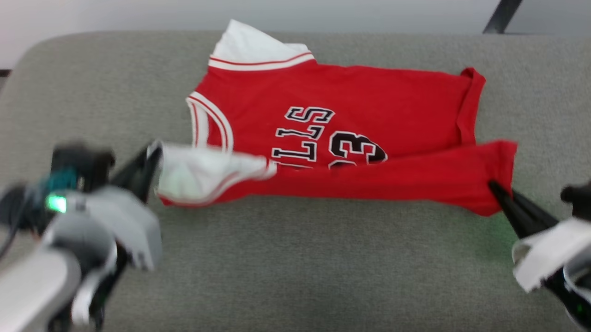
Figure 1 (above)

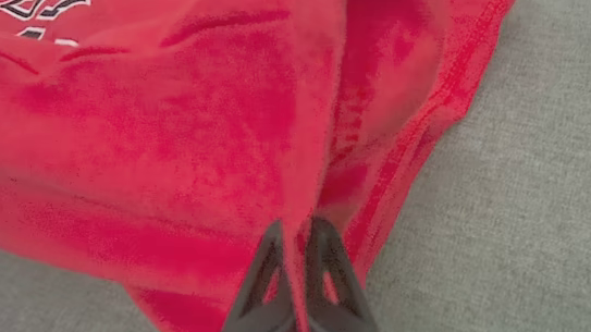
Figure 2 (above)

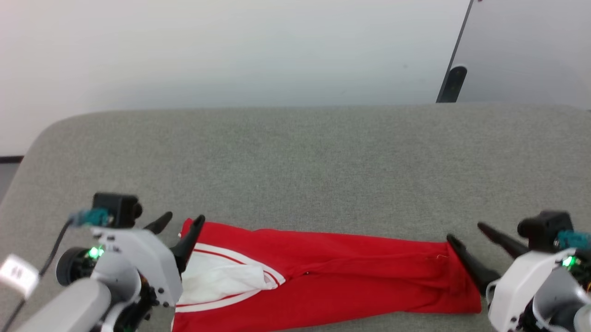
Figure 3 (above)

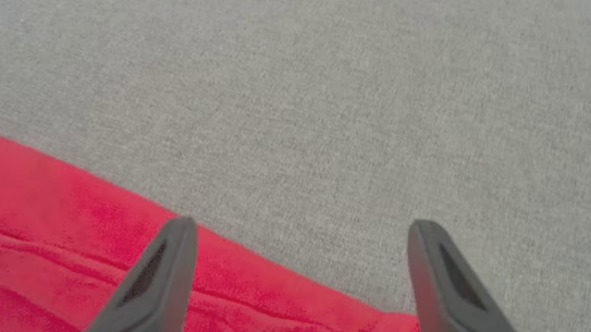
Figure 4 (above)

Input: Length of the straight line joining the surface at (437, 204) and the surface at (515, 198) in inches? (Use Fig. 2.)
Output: The distance of the surface at (437, 204) from the surface at (515, 198) is about 1 in.
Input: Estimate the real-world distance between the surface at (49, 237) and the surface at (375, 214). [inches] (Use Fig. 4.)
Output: The distance of the surface at (49, 237) from the surface at (375, 214) is about 6 in.
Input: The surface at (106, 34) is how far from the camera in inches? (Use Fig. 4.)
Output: The distance between the camera and the surface at (106, 34) comes out to 13 in.
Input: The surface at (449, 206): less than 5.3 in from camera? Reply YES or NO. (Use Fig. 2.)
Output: NO
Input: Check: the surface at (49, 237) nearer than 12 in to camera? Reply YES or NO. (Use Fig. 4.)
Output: YES
